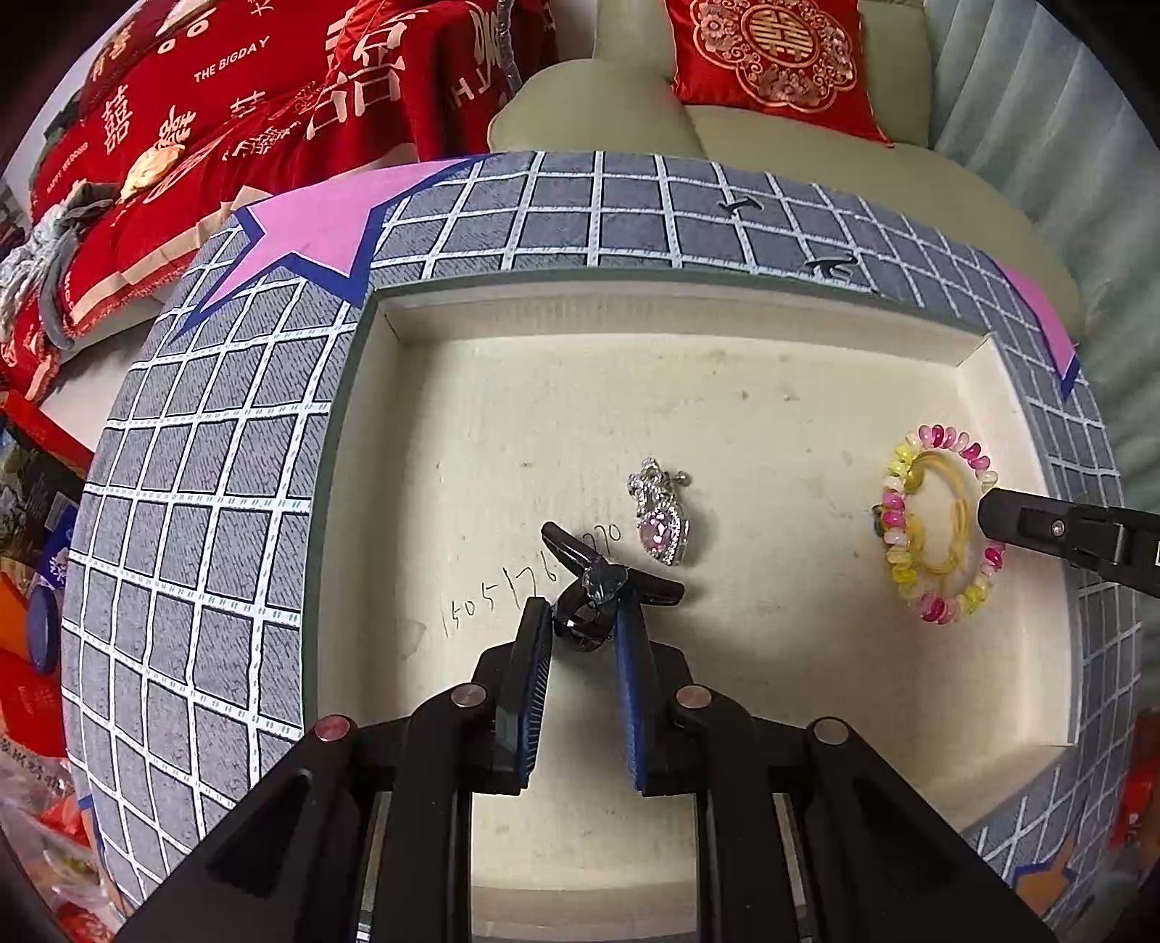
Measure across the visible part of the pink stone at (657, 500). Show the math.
True span: about 3.1 cm
Edge pixels: (657, 560), (658, 463)
Apparent span = sqrt((658 - 657)^2 + (560 - 463)^2) = 97 px
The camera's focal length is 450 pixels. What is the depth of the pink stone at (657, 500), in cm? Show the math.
Depth = focal length * true span / apparent span = 450 * 3.1 / 97 = 14.4 cm
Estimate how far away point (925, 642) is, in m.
0.128
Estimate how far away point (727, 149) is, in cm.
42.0
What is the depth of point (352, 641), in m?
0.118
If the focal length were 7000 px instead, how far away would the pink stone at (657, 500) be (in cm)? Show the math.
Depth = focal length * true span / apparent span = 7000 * 3.1 / 97 = 223.7 cm
